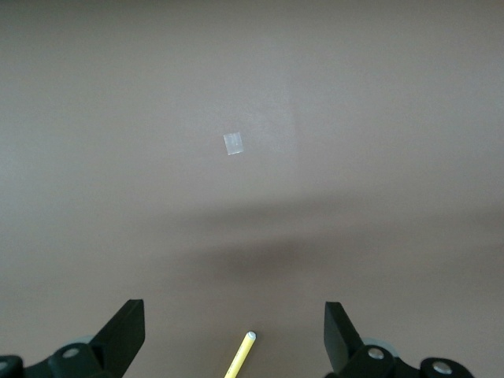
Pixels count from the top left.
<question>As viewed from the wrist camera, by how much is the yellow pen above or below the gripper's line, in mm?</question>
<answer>214mm down</answer>
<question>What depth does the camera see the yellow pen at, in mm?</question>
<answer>481mm</answer>
